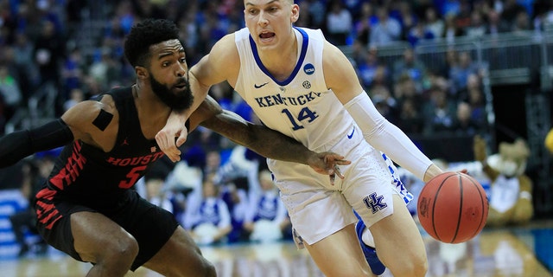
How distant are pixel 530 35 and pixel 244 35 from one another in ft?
36.1

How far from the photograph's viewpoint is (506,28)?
50.5 feet

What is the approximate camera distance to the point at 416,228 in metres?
5.19

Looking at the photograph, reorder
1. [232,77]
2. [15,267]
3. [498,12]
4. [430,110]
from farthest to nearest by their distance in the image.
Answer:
[498,12], [430,110], [15,267], [232,77]

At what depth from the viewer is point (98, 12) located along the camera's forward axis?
1938 cm

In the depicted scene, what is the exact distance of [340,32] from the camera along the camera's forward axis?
16703mm

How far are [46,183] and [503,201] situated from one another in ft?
29.5

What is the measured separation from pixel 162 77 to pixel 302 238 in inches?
59.1

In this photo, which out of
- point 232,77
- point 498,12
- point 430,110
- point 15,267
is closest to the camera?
point 232,77

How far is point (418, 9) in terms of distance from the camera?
1698 cm

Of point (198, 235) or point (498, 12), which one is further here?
point (498, 12)

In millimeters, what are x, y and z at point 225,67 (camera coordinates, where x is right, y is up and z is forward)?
(-351, 496, 5211)

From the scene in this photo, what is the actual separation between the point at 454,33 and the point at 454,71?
1472 mm

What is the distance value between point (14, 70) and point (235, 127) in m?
12.2

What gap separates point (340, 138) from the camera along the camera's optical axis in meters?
5.33

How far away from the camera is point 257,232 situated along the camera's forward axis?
1252 centimetres

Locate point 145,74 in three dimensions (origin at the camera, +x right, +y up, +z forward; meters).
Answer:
(-0.93, 0.46, 5.33)

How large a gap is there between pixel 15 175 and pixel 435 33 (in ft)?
29.2

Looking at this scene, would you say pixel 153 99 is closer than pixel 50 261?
Yes

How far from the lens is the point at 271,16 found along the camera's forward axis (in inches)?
195

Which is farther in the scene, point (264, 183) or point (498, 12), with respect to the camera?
point (498, 12)

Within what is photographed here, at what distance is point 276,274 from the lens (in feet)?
29.1

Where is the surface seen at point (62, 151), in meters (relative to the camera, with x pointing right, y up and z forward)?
(-1.63, -0.10, 5.72)
